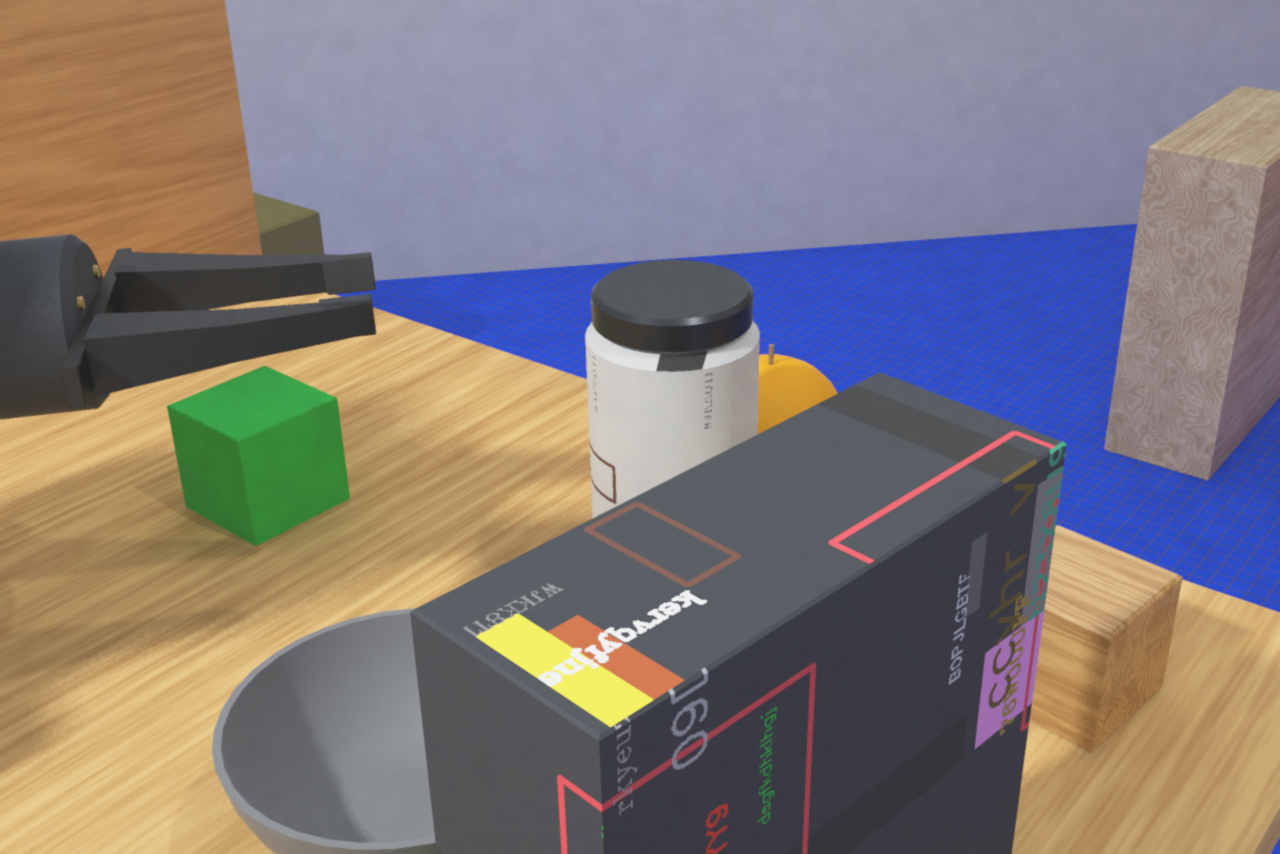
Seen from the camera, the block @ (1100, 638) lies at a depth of 545 millimetres.
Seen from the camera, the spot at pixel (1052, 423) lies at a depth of 2645 millimetres.
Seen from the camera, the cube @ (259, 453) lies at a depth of 693 millimetres.
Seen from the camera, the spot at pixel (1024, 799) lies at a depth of 547 millimetres.
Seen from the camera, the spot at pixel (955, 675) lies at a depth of 376 millimetres.
